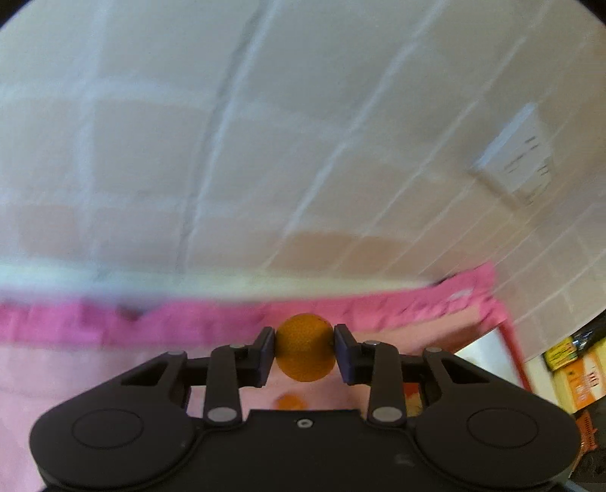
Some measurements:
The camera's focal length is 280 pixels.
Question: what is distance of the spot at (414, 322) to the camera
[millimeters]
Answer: That's 347 mm.

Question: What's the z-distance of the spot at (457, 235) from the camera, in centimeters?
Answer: Around 30 cm.

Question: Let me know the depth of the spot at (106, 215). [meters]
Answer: 0.15 m, roughly.

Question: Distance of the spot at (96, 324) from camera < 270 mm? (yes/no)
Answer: yes

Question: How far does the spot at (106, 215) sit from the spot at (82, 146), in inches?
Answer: approx 2 in

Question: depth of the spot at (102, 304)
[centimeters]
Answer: It's 20 cm away.

